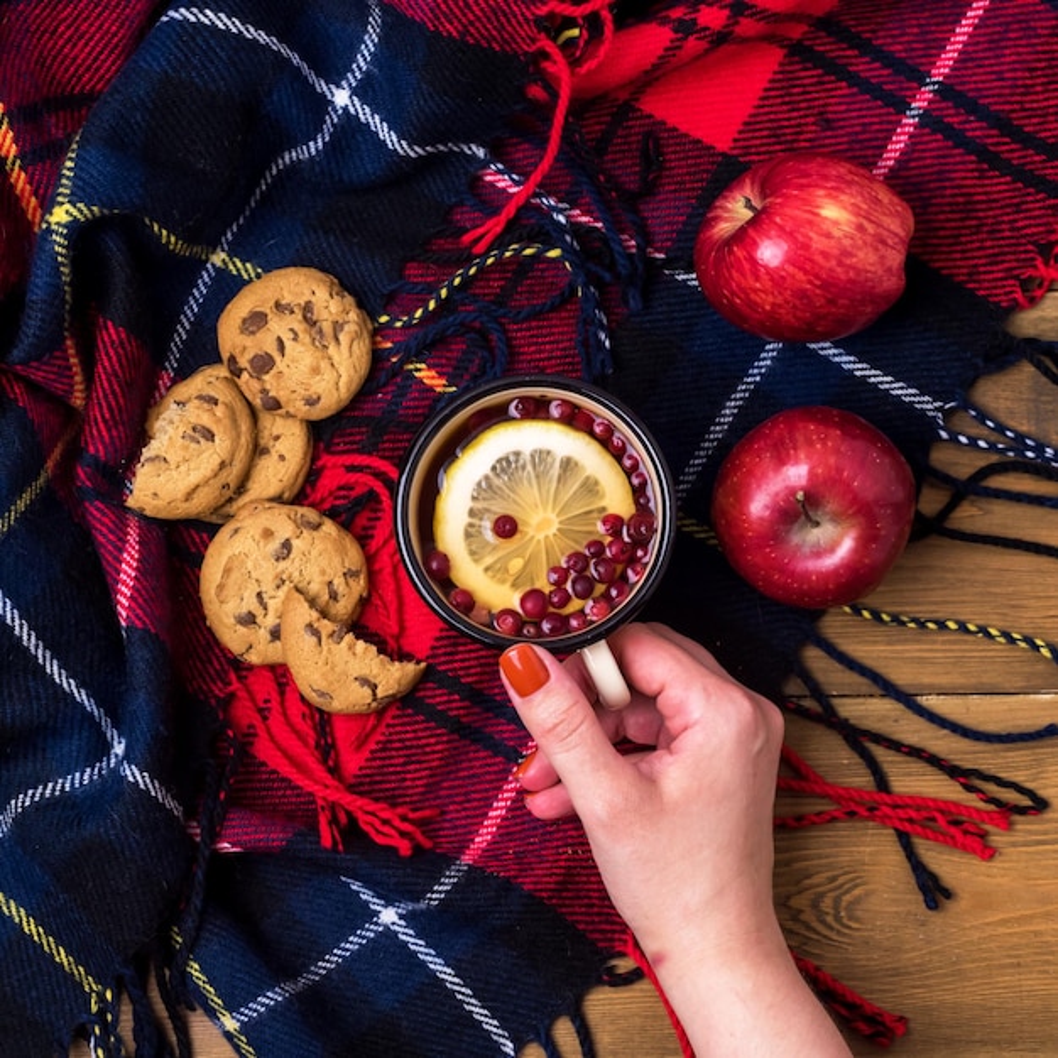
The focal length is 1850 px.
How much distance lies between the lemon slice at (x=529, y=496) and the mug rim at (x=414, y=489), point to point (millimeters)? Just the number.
36
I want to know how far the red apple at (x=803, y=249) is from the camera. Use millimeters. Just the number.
590
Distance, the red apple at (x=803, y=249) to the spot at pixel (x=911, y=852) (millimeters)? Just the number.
208
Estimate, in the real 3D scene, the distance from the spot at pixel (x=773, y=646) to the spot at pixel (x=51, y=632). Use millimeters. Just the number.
247
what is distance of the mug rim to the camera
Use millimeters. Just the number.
576
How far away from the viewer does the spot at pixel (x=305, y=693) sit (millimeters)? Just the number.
628
